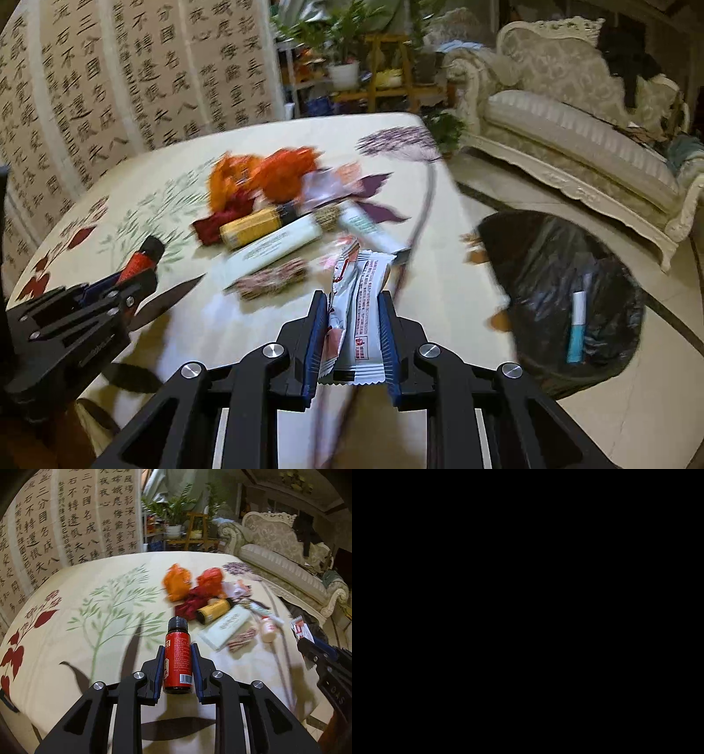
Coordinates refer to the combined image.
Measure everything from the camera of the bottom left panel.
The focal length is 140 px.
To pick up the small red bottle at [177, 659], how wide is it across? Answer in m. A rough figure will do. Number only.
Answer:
0.02
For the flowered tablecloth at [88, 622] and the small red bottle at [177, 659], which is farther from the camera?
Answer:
flowered tablecloth
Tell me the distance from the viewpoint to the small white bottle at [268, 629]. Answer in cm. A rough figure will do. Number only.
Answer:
16
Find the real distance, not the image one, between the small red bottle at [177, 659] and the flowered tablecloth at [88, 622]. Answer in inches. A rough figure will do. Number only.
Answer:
7
